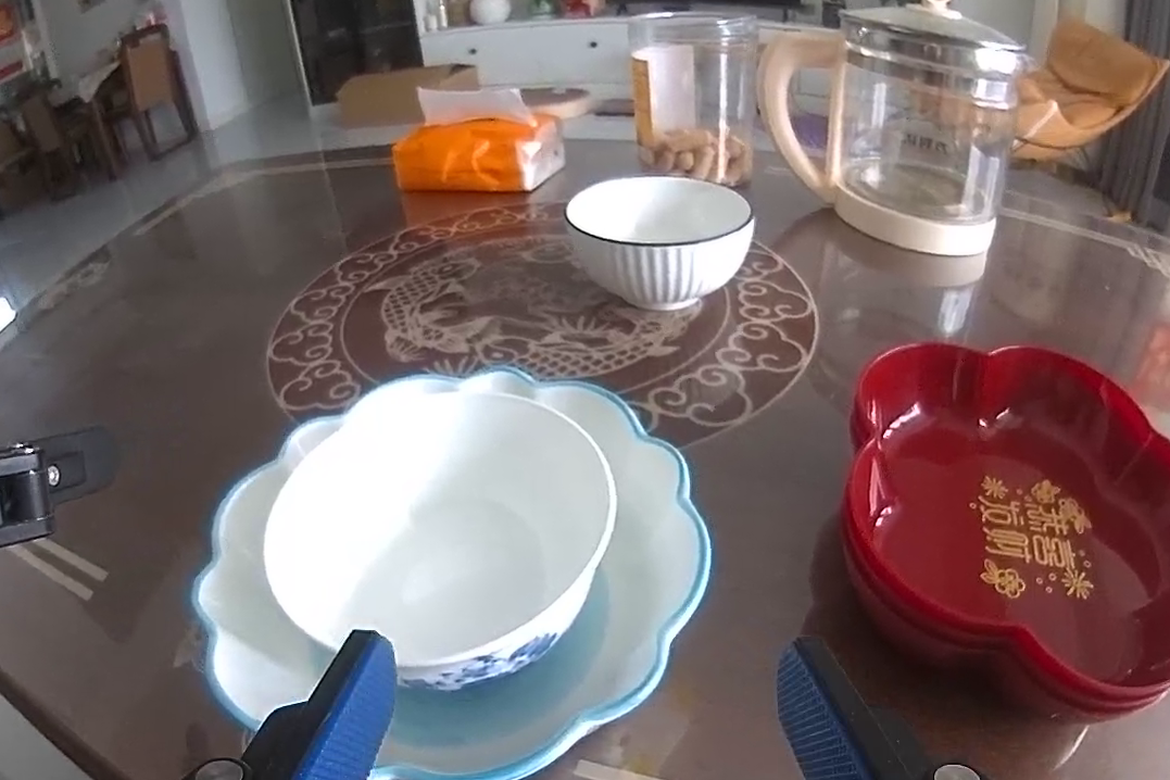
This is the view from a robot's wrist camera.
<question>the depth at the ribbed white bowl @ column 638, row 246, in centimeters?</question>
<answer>33.9</answer>
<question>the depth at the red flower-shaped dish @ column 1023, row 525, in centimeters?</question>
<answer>22.9</answer>
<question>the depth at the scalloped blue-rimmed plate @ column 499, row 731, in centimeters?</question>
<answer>20.7</answer>
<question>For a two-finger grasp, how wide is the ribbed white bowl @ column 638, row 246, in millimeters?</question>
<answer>99</answer>
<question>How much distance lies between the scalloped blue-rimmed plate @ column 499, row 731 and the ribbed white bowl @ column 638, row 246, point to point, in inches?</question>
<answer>9.8</answer>
